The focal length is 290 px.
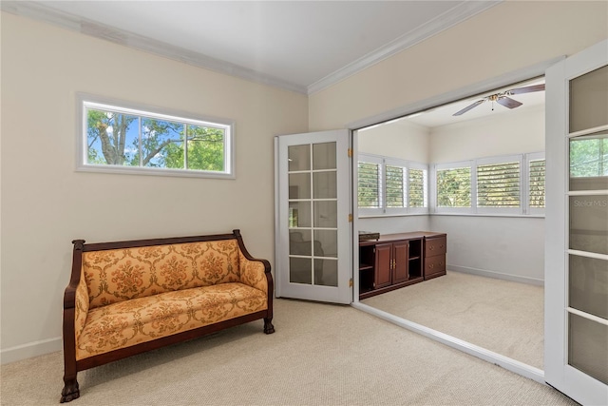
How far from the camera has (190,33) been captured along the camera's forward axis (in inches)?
108

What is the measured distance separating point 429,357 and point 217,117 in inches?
123

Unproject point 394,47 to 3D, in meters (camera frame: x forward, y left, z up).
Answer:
(2.87, -0.90, 1.55)

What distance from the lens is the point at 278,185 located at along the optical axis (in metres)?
3.73

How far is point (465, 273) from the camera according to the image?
513cm

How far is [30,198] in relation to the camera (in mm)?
2352

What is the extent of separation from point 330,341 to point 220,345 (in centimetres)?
95

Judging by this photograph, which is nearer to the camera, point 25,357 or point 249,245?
point 25,357

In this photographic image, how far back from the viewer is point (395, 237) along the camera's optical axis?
4613 millimetres

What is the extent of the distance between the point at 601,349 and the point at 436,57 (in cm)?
235

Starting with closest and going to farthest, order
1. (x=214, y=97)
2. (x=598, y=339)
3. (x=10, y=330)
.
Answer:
(x=598, y=339)
(x=10, y=330)
(x=214, y=97)

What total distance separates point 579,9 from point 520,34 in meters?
0.32

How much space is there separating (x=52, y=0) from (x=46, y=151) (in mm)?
1189

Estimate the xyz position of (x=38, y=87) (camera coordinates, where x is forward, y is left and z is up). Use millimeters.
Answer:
(2379, 2187, 947)

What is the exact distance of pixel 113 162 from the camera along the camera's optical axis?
9.14ft

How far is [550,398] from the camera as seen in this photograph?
5.85ft

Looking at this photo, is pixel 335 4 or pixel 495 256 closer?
pixel 335 4

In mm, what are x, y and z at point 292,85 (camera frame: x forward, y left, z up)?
(3855, 159, 1573)

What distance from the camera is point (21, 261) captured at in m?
2.32

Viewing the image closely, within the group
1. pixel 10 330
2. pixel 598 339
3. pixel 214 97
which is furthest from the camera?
pixel 214 97

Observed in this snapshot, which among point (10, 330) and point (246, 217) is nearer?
point (10, 330)

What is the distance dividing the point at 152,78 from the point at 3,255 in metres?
1.96

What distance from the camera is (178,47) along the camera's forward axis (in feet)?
9.77
